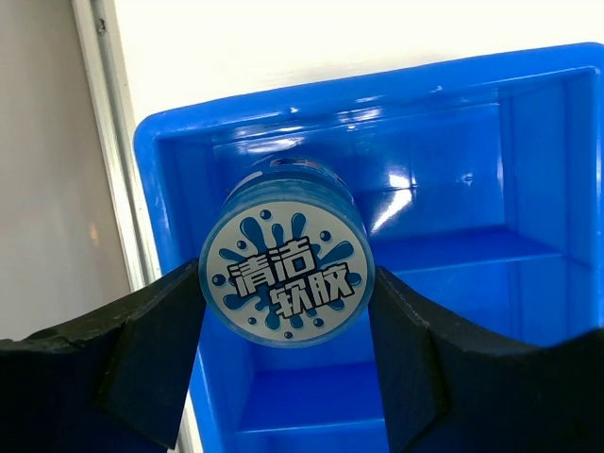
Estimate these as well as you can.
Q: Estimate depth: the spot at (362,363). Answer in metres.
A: ~0.258 metres
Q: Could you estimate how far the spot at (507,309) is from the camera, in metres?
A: ~0.245 metres
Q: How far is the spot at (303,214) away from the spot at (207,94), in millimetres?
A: ~151 millimetres
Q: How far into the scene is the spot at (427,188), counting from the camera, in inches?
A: ~9.3 inches
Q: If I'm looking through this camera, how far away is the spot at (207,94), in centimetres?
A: ~23.6 centimetres
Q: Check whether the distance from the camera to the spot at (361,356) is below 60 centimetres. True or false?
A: true
